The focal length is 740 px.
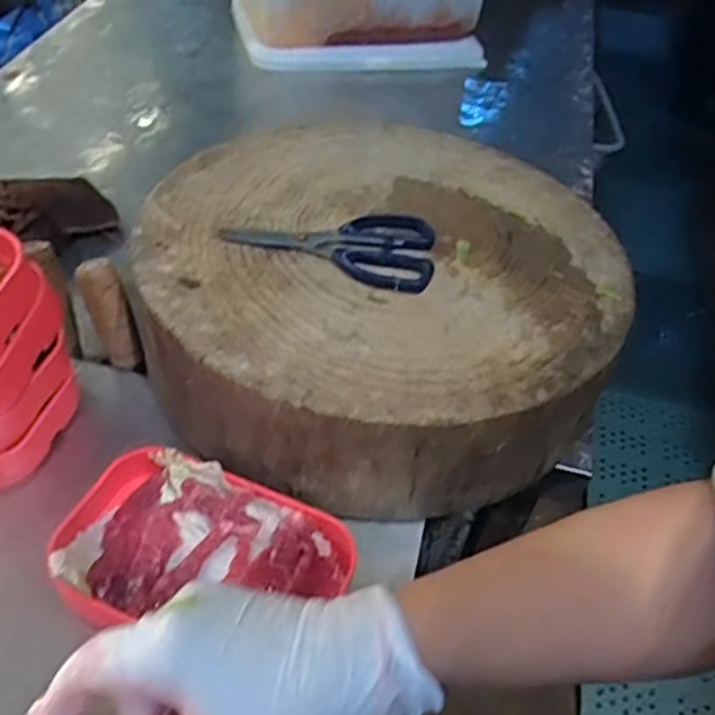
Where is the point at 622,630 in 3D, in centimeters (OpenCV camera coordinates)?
(11.3, 11.6, 31.2)

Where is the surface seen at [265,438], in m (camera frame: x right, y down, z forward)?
(-0.065, 0.057, 0.520)

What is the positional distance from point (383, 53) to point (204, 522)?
0.776 metres

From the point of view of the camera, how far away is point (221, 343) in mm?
514

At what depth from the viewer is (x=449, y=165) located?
720 millimetres

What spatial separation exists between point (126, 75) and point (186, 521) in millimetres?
775

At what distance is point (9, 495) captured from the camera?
554 millimetres

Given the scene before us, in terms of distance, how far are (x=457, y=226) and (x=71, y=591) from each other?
16.50 inches

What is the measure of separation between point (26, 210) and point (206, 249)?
10.02 inches

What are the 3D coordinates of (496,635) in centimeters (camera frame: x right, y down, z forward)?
(6.3, 12.5, 33.0)

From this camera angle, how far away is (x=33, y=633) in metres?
0.463

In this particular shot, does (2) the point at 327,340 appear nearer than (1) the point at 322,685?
No

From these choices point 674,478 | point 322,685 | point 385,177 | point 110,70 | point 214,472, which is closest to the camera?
point 322,685

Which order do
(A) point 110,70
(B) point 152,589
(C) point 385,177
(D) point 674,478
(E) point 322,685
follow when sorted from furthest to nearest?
1. (D) point 674,478
2. (A) point 110,70
3. (C) point 385,177
4. (B) point 152,589
5. (E) point 322,685

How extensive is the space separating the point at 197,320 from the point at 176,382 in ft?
0.164

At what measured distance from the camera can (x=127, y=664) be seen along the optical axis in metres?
0.288

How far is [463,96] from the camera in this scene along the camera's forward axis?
1119 millimetres

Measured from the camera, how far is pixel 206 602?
0.975 feet

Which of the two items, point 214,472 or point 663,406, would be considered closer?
point 214,472

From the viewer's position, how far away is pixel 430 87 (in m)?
1.101

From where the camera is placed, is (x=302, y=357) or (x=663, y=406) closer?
(x=302, y=357)

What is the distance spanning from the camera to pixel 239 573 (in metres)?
0.482

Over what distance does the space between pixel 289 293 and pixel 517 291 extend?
18.3 centimetres
